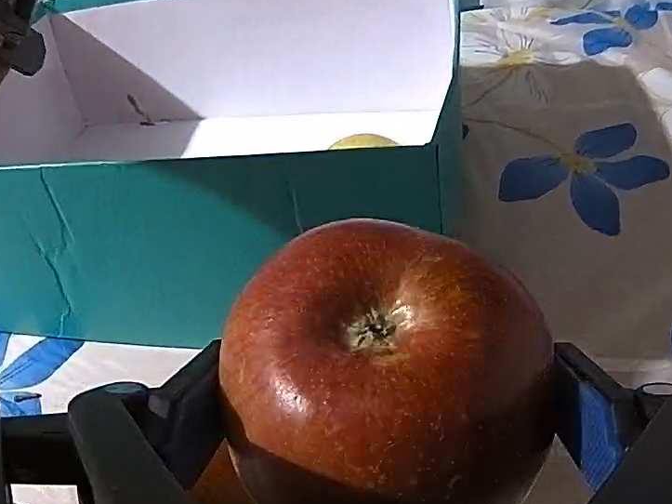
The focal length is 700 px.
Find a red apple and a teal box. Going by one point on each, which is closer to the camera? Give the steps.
Red apple: pixel (388, 384), depth ≈ 10.1 cm
Teal box: pixel (113, 195), depth ≈ 25.5 cm
Compare the depths: 10.1 < 25.5
Answer: red apple
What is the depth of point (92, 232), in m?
0.269
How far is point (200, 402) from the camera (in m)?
0.109
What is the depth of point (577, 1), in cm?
57.3
